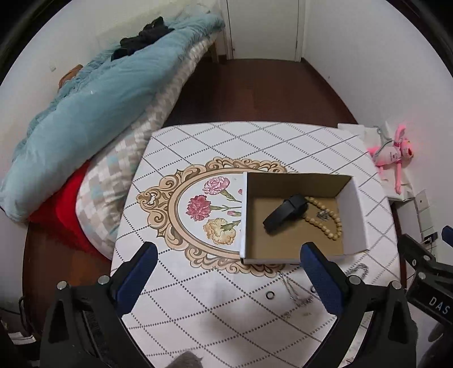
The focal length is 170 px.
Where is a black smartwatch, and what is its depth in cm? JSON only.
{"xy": [293, 207], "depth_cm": 22.8}
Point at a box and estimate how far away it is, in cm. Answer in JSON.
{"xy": [265, 190], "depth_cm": 27.4}
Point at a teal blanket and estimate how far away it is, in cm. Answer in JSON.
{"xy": [99, 102], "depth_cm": 29.6}
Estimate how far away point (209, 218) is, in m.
0.284
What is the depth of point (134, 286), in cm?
7.2
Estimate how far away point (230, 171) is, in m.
0.326
